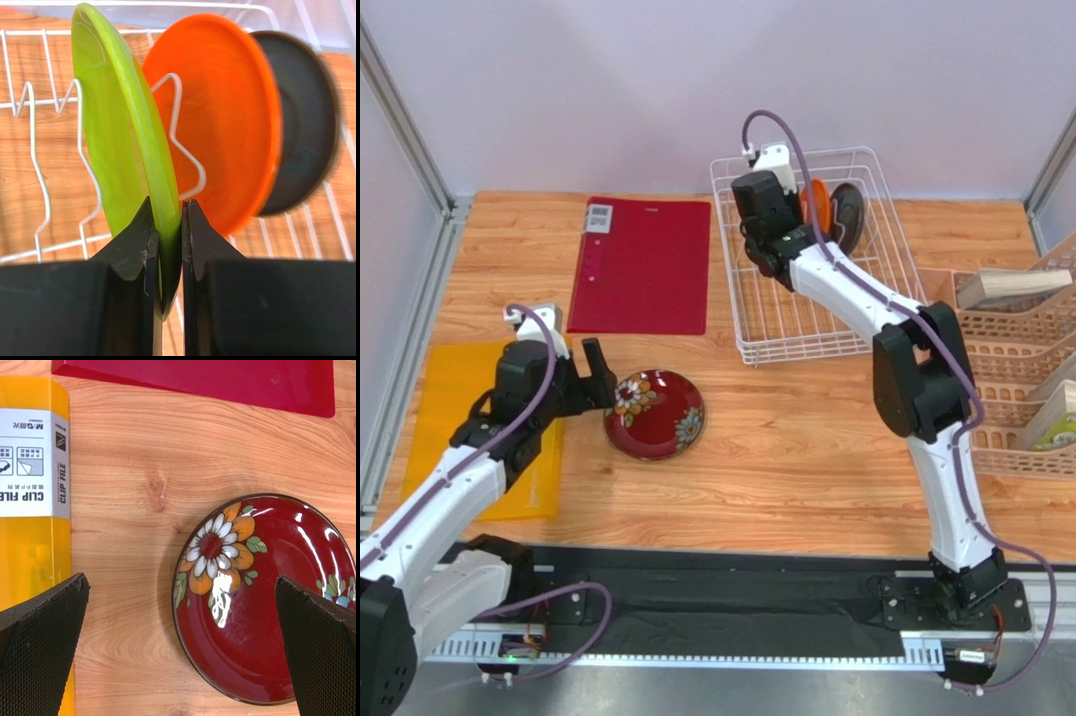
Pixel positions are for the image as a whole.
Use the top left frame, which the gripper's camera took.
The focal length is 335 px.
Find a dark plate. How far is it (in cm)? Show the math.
Position in the image: (302, 115)
Endpoints: (294, 37), (301, 202)
Span in the image = sqrt((301 - 294)^2 + (202 - 37)^2) = 165 px
True span ≈ 11.2 cm
Distance from the camera = focal length * true span / span in the image = 335 * 11.2 / 165 = 22.7 cm
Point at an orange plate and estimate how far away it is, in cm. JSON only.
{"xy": [219, 115], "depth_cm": 20.7}
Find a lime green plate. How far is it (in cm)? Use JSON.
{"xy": [118, 122], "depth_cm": 18.0}
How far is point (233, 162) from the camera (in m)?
0.199
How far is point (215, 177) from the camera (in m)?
0.208
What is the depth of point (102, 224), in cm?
27.1
